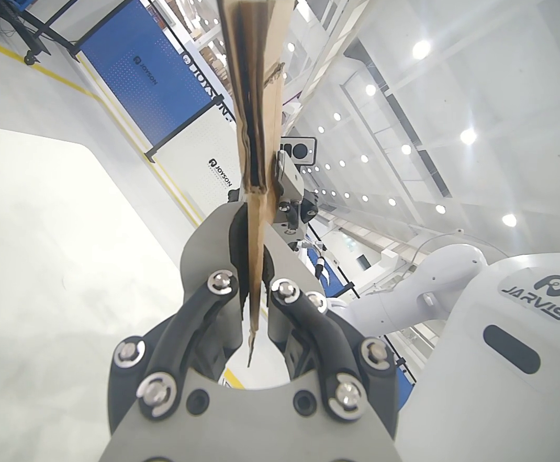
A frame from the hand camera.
**Question:** Work out which of point 511,187 and point 189,141 is closer to the camera.
**Answer:** point 189,141

**Question:** Which is farther from the spot the photo was taken from, point 138,18 or point 457,353?
**Answer:** point 138,18

**Question:** Is point 180,351 or point 114,173 the nearer one?
**Answer:** point 180,351

**Question:** What's the z-distance of point 258,225 from the camera (m)? Roughly is fine.
**Answer:** 0.1

